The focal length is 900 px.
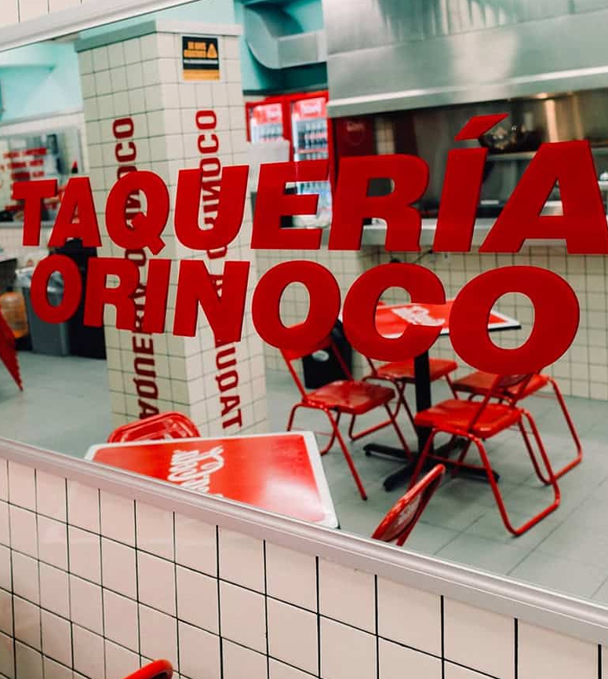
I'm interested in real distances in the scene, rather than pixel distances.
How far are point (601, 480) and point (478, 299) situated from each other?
57 centimetres

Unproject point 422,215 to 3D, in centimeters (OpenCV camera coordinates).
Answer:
(24, -25, 183)

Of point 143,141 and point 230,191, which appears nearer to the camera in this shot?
point 230,191

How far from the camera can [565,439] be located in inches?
90.3

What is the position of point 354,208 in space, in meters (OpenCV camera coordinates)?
(0.11, -0.28, 1.93)

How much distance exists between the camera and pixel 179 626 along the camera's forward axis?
2.24 metres

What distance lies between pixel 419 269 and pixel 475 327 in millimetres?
180

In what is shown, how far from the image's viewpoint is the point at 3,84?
3519 mm

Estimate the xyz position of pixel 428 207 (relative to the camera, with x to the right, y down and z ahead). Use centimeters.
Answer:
(25, -27, 182)

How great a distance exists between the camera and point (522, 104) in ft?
5.89

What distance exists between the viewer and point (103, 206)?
2.47m

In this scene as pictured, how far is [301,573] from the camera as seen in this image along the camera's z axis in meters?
1.96

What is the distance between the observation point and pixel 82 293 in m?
2.54

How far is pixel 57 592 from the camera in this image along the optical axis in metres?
2.59

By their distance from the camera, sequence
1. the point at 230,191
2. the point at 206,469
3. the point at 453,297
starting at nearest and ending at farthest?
the point at 453,297 → the point at 230,191 → the point at 206,469

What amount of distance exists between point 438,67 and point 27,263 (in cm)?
152

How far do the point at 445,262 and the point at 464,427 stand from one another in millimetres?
930

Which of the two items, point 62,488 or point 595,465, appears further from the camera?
point 62,488

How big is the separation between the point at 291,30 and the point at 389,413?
1404 millimetres

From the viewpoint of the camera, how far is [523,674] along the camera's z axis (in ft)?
5.29

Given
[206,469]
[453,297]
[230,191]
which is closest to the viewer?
[453,297]

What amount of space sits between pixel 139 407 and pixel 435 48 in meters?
1.67

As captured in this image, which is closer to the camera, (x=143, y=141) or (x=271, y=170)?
(x=271, y=170)
